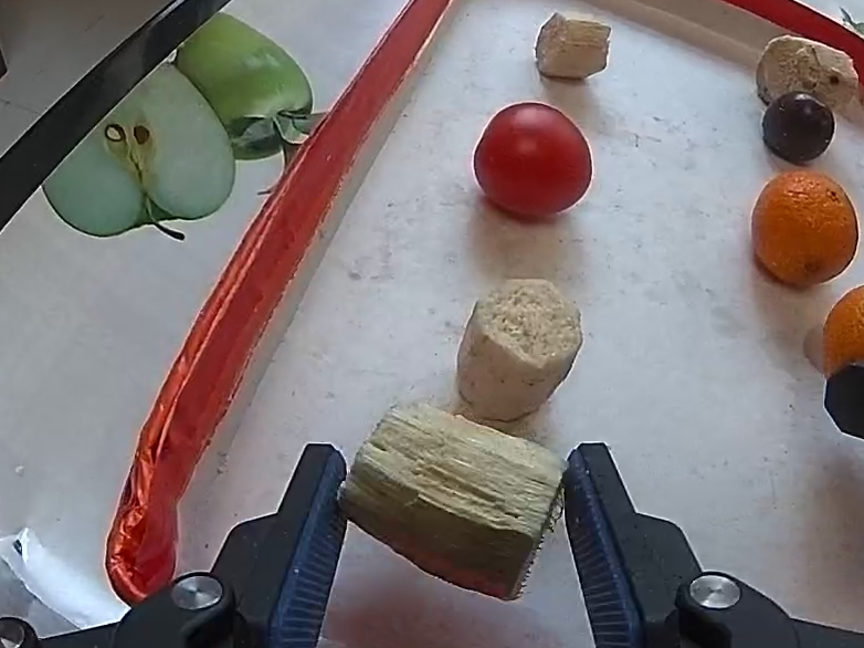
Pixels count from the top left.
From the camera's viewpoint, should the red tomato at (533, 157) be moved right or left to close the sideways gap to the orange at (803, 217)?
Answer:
right
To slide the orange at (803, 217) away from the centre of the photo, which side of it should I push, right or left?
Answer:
left
